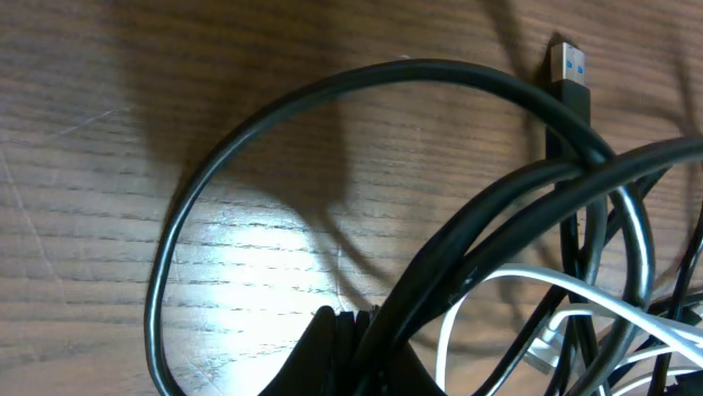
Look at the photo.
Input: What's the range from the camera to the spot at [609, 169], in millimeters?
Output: Roughly 77 mm from the viewpoint.
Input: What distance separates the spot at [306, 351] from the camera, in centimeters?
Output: The camera is 6.8 cm from the spot at [306, 351].
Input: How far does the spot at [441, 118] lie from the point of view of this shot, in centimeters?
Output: Roughly 11.4 cm.
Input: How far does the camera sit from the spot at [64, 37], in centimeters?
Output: It's 8.3 cm away.
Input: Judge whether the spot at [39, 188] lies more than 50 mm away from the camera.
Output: Yes
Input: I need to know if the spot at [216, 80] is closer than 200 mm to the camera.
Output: Yes
